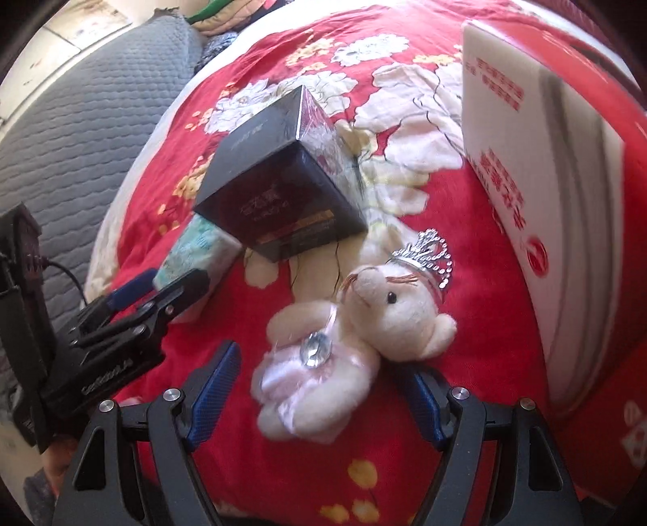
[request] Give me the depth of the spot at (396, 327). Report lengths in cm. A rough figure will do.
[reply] 8 cm
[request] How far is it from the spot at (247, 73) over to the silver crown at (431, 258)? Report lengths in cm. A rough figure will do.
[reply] 47 cm
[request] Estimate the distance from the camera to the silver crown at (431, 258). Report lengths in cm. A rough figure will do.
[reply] 9 cm
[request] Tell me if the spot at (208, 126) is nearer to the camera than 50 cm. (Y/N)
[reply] Y
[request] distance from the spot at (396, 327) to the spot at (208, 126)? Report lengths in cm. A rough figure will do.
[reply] 40 cm
